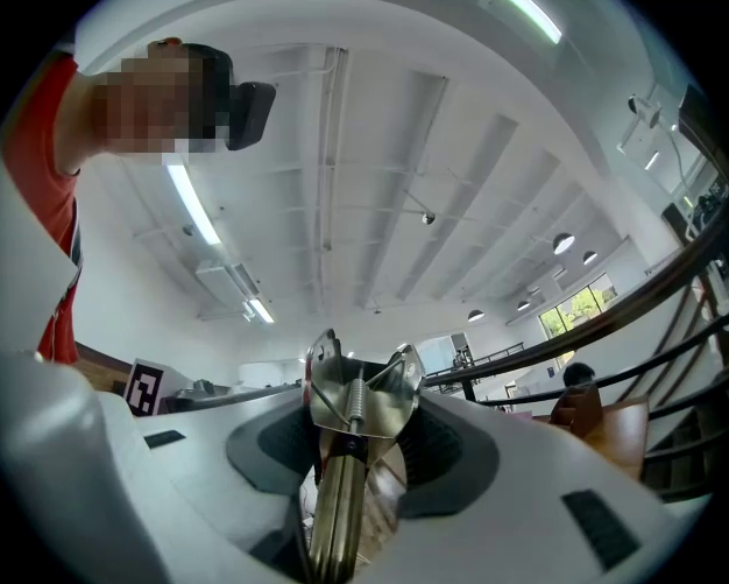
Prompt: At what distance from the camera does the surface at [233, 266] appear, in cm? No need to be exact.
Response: Estimated at 217 centimetres.

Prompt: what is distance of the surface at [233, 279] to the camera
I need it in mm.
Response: Around 2345 millimetres.

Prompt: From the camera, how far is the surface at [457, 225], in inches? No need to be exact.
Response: That's 134 inches.

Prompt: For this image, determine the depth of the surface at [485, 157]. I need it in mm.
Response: The surface at [485, 157] sits about 2311 millimetres away.

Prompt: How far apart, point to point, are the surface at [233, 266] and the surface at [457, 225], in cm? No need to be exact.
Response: Straight line: 420 centimetres.

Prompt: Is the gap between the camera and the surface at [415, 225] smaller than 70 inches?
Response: no

